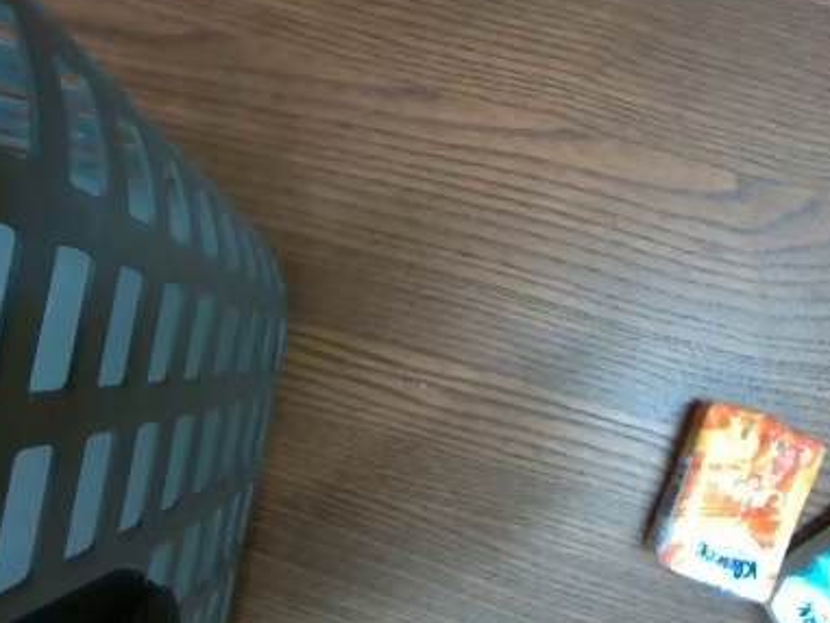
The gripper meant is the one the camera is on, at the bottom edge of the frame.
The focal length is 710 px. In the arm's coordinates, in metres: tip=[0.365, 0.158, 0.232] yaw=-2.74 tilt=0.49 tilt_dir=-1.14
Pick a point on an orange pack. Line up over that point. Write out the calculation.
Orange pack: at (737, 493)
Spot straight below the gripper: (504, 454)
Offset right in the image ~ 0.101 m
Offset up in the image ~ -0.013 m
Image right, in the arm's axes = (cos(yaw), sin(yaw)) = (cos(-2.74), sin(-2.74)) = (-0.920, -0.391)
Image up, in the arm's axes = (-sin(yaw), cos(yaw)) = (0.391, -0.920)
Move = offset right * image right + offset up * image up = 0.101 * (-0.920, -0.391) + (-0.013) * (0.391, -0.920) = (-0.098, -0.028) m
Target = tip + move = (0.365, 0.158) + (-0.098, -0.028) = (0.267, 0.130) m
Length of the move = sqrt((-0.098)**2 + (-0.028)**2) = 0.102 m
Lined up already (within 0.02 m)? 0.102 >= 0.02, so no
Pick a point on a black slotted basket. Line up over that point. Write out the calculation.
Black slotted basket: at (57, 184)
Spot straight below the gripper: (504, 454)
Offset right in the image ~ -0.073 m
Offset up in the image ~ 0.064 m
Image right, in the arm's axes = (cos(yaw), sin(yaw)) = (cos(-2.74), sin(-2.74)) = (-0.920, -0.391)
Image up, in the arm's axes = (-sin(yaw), cos(yaw)) = (0.391, -0.920)
Move = offset right * image right + offset up * image up = -0.073 * (-0.920, -0.391) + 0.064 * (0.391, -0.920) = (0.092, -0.030) m
Target = tip + move = (0.365, 0.158) + (0.092, -0.030) = (0.457, 0.128) m
Length of the move = sqrt(0.092**2 + (-0.030)**2) = 0.097 m
Lined up already (within 0.02 m)? 0.097 >= 0.02, so no
